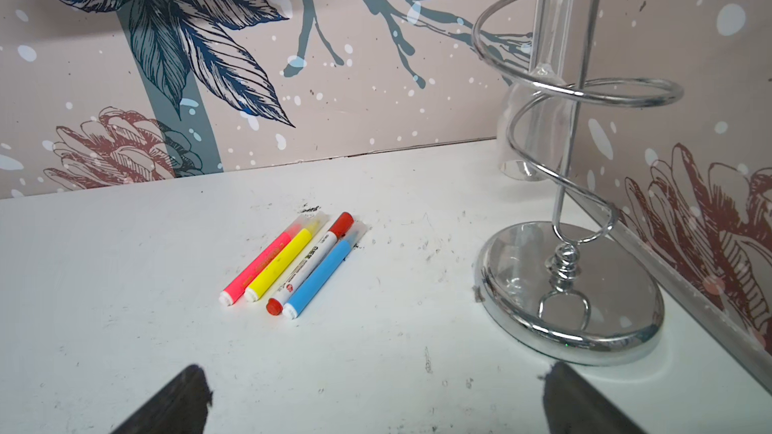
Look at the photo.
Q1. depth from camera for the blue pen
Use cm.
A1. 34.3

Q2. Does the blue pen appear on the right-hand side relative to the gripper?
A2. No

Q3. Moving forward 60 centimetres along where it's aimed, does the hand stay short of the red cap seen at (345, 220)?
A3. No

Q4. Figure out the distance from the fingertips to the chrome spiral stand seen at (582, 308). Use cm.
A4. 24.5

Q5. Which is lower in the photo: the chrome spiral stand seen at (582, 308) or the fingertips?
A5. The fingertips

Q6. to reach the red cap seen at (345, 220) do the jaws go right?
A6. No

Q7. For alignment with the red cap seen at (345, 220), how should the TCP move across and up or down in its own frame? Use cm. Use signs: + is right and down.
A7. -3.9, 13.0

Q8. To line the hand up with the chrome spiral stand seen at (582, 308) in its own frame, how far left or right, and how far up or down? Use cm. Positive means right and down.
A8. 16.3, 11.5

